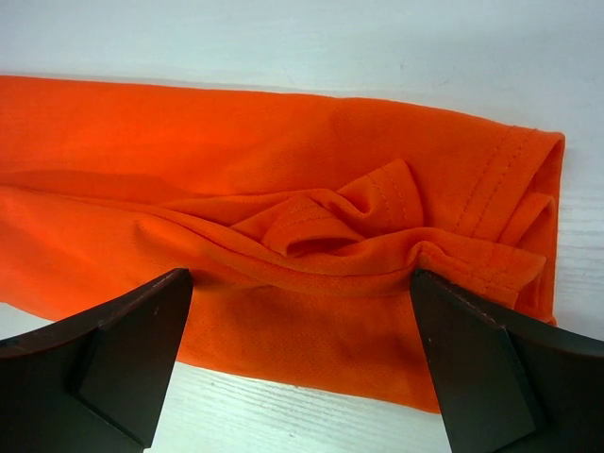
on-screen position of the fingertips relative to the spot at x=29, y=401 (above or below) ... above
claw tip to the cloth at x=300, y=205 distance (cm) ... 2.9
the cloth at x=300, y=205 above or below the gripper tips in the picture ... above
